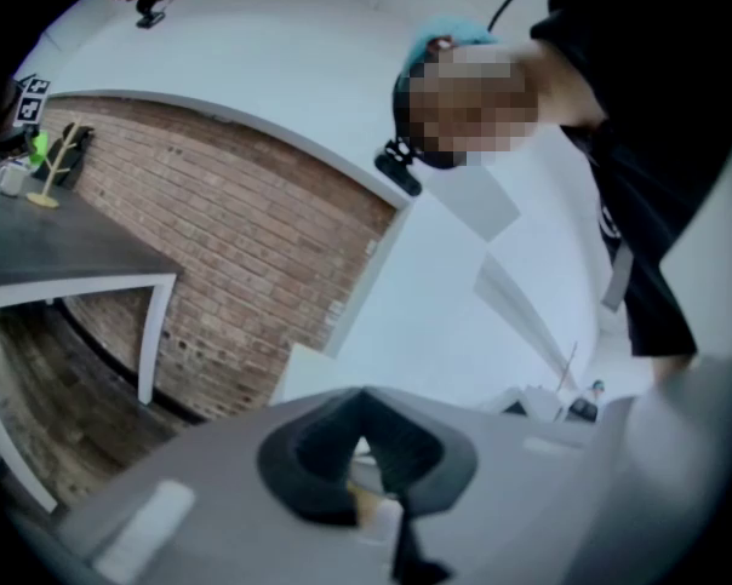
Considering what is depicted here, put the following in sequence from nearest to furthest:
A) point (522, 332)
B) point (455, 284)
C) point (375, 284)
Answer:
point (375, 284)
point (455, 284)
point (522, 332)

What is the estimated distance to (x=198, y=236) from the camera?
1.794 feet

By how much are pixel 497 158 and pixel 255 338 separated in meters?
1.193

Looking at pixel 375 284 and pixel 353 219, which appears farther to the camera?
pixel 353 219

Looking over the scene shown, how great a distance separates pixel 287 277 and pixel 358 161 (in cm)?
50.6

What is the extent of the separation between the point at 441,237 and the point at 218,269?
0.856 metres

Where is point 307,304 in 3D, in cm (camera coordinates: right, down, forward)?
(-23.2, 4.8, 70.1)

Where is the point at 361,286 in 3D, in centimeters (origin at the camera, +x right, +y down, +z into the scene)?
(-1.6, -2.3, 68.3)

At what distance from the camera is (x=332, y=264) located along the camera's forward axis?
0.717 meters

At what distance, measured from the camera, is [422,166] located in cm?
64.7

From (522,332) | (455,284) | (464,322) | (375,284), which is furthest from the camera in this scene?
(522,332)

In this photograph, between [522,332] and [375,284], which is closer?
[375,284]

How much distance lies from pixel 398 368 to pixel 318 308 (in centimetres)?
38.5

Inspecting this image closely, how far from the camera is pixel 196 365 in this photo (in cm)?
57.9

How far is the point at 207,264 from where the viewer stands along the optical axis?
57.1 centimetres

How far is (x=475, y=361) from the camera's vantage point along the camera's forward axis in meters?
1.036

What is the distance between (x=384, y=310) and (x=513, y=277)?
804 mm

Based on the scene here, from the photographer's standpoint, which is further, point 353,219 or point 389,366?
point 353,219

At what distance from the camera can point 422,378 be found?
26.40 inches

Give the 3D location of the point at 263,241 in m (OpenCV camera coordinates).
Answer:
(-0.388, -0.197, 0.631)

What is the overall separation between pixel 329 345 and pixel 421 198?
654 millimetres

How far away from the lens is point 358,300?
2.110 ft

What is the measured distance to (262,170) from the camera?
23.46 inches
